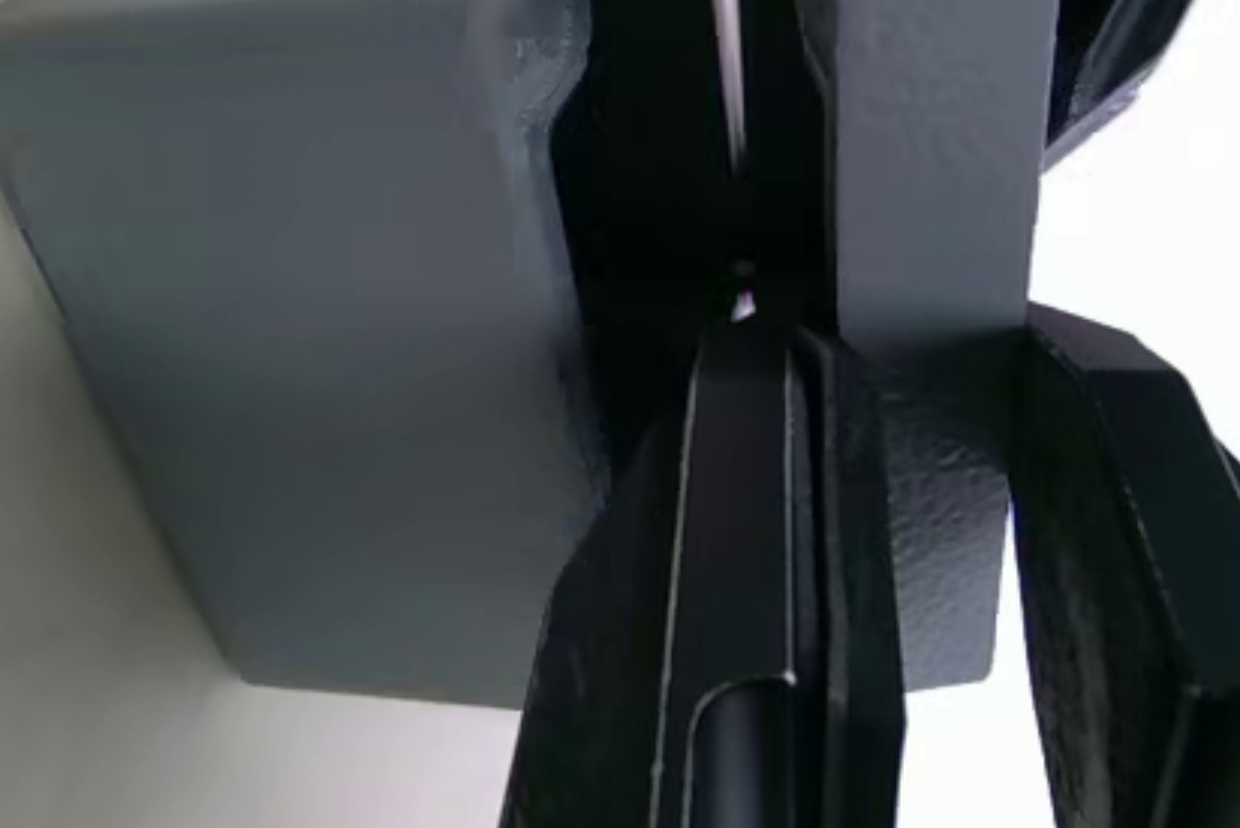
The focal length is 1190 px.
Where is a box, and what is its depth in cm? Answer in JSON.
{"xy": [317, 308], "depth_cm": 8.8}
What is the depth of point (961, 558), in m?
0.097
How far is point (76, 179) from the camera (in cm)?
8.6
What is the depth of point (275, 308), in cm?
8.8
